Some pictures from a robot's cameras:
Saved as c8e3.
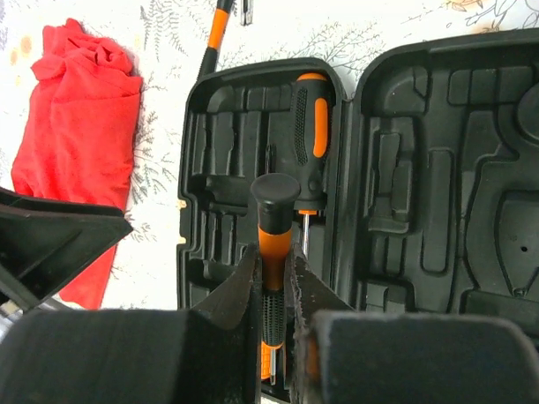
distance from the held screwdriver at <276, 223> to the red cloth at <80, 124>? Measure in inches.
13.7 inches.
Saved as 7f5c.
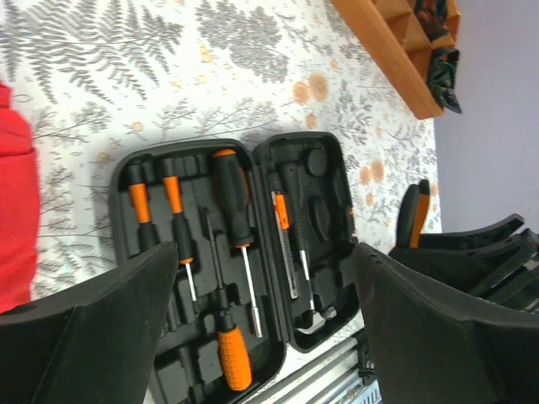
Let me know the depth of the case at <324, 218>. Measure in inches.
16.7 inches.
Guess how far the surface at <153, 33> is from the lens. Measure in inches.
11.8 inches.
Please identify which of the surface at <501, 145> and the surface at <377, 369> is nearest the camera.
The surface at <377, 369>.
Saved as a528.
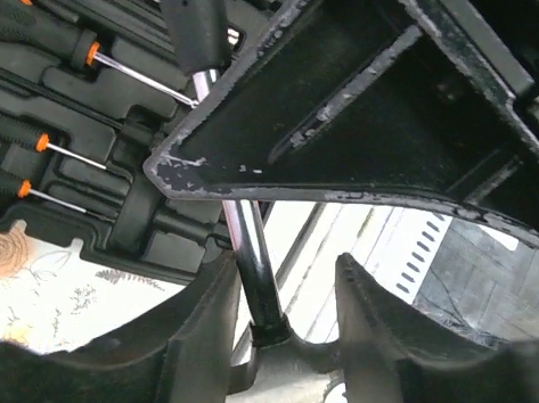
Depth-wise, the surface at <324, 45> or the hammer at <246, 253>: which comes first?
The surface at <324, 45>.
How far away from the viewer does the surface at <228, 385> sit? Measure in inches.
5.0 inches.
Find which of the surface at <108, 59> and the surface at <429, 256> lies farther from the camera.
The surface at <429, 256>.
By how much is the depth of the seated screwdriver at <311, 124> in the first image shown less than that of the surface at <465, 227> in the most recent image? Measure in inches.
7.9 inches.
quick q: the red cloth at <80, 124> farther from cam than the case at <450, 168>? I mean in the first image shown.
Yes.
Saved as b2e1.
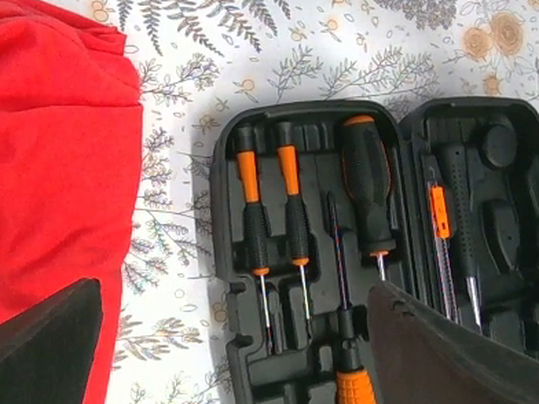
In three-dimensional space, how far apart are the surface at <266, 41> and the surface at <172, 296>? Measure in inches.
7.4 inches.
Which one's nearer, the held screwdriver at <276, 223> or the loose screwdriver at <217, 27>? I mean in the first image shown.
The held screwdriver.
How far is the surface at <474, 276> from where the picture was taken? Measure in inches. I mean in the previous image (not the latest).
17.5 inches.
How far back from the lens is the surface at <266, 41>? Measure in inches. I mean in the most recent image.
15.1 inches.
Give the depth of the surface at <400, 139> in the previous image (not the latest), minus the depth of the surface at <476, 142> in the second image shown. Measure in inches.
-22.8 inches.
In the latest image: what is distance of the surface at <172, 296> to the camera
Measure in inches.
13.2 inches.
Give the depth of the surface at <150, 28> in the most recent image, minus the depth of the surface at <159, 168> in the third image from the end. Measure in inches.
2.7 inches.
